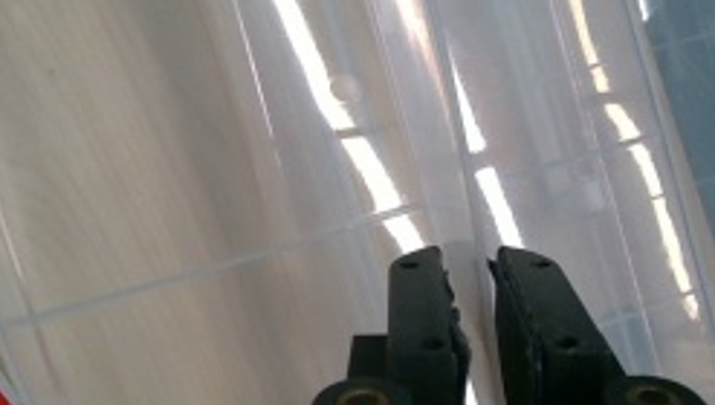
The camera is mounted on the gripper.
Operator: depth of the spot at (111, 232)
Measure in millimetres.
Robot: 256 mm
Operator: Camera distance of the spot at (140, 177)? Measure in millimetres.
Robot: 262 mm
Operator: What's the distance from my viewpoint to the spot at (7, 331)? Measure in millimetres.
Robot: 241 mm
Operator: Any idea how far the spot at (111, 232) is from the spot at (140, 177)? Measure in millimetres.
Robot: 25 mm
